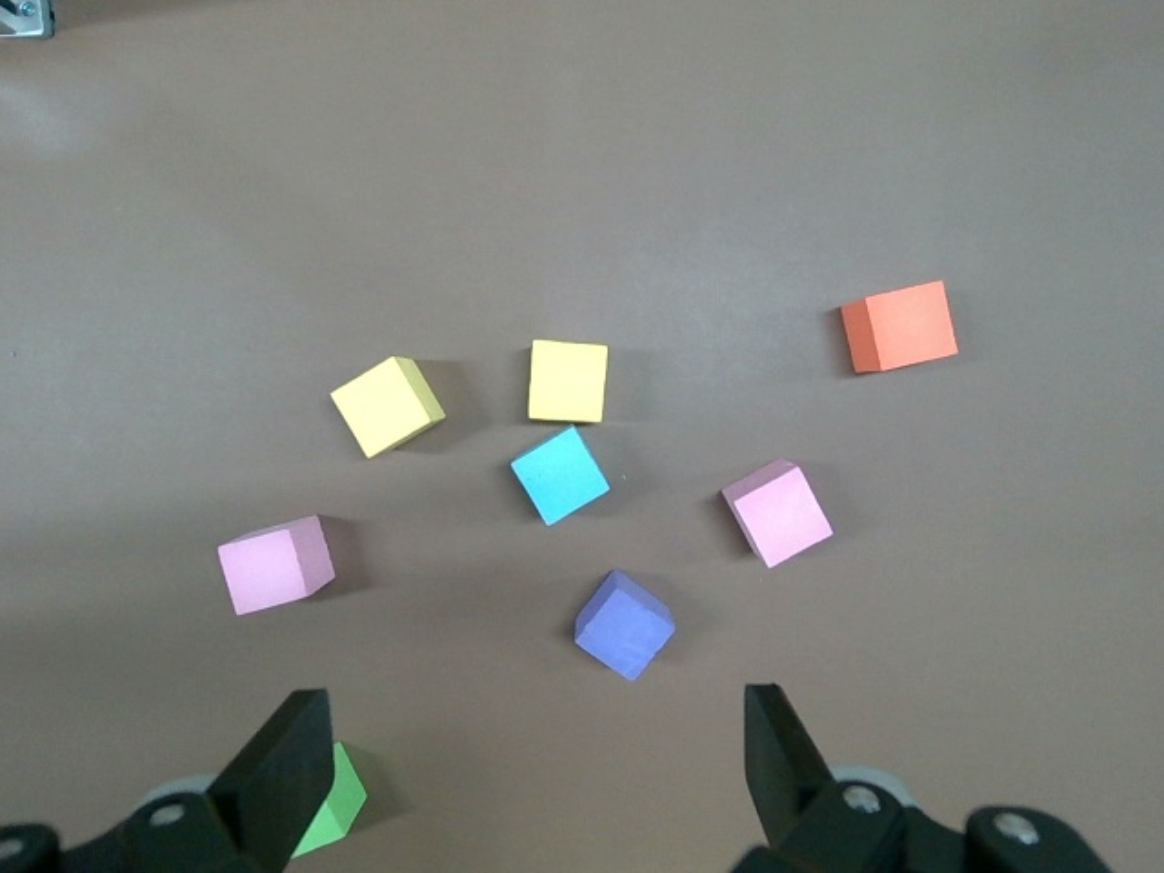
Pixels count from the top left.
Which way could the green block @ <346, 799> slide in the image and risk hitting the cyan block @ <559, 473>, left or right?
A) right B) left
A)
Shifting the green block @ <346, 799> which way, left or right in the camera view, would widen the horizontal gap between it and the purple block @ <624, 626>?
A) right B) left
B)
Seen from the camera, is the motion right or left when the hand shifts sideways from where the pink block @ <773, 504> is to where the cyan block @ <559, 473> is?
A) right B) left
B)
